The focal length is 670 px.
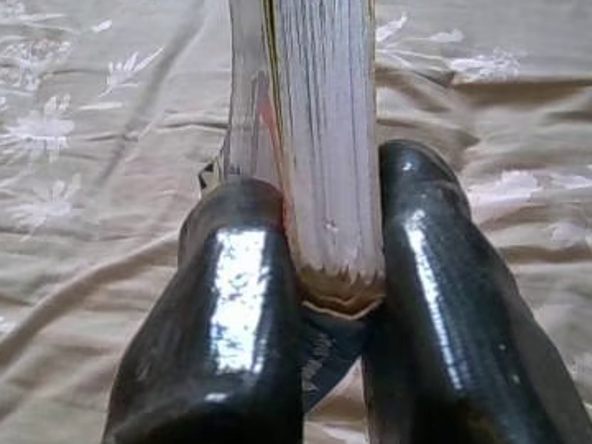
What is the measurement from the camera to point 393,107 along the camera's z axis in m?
0.57

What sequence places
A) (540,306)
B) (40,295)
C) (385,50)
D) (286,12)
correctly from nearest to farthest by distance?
(286,12) → (540,306) → (40,295) → (385,50)

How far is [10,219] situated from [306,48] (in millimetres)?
541

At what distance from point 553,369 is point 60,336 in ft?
1.46

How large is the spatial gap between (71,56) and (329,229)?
700 mm

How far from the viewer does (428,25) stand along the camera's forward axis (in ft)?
2.08

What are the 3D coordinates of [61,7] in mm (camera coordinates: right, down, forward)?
(-268, -243, 772)

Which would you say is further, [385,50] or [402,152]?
[385,50]

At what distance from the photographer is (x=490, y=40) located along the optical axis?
0.61 m

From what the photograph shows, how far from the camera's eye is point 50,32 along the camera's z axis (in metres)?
0.74

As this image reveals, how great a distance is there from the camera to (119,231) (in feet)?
1.72

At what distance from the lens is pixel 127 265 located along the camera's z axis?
0.50m

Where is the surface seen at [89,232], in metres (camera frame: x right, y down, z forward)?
(-0.166, 0.010, 0.529)

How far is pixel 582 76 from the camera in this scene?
55.7cm

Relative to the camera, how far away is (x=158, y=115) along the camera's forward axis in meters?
0.61

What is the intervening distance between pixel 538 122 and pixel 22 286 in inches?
16.78

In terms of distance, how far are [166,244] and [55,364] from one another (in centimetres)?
11.9

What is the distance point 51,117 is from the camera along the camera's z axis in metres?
0.64

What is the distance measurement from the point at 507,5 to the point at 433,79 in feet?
0.41

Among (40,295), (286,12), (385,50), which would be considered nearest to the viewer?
(286,12)

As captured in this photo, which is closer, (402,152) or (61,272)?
(402,152)

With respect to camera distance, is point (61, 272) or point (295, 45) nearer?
point (295, 45)

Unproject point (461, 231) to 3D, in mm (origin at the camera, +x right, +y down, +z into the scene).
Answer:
(17, 1, 69)
